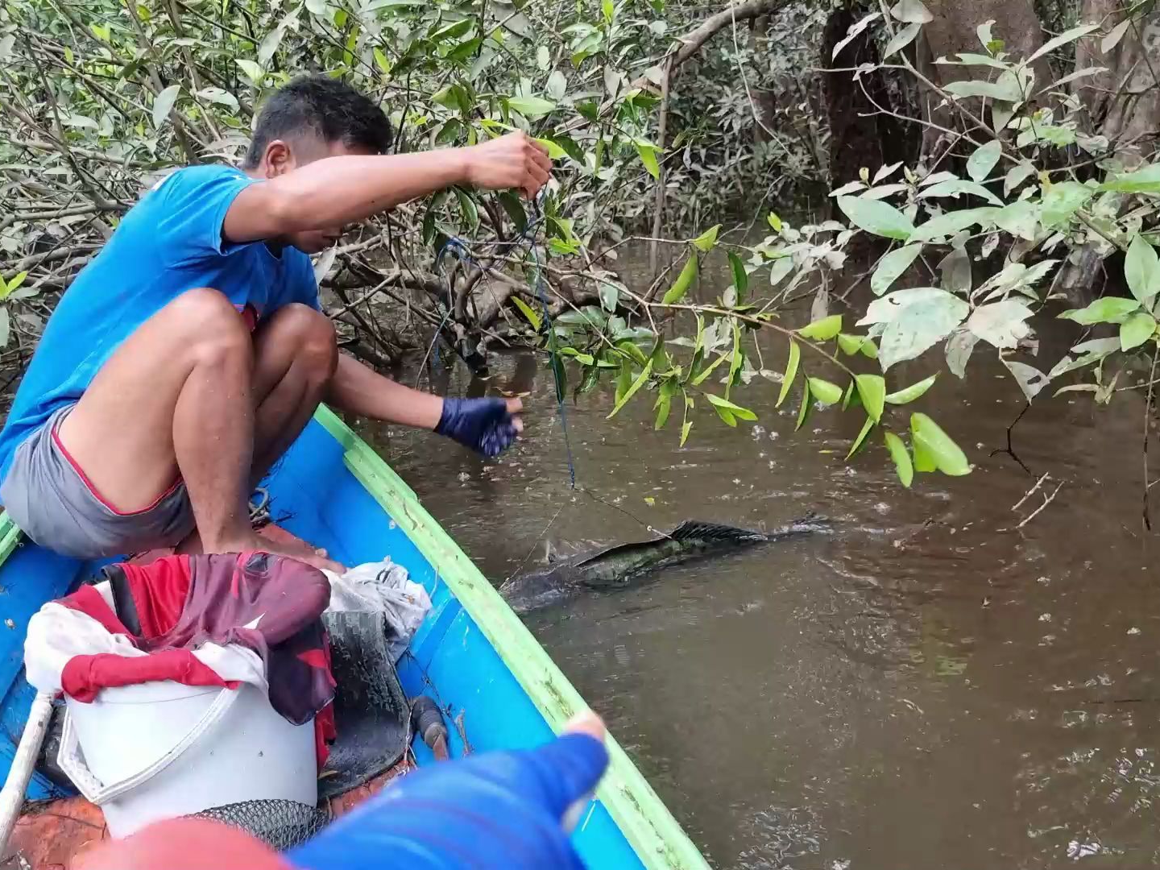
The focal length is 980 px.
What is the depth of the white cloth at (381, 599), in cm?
196.1
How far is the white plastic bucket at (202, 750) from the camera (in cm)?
143.8
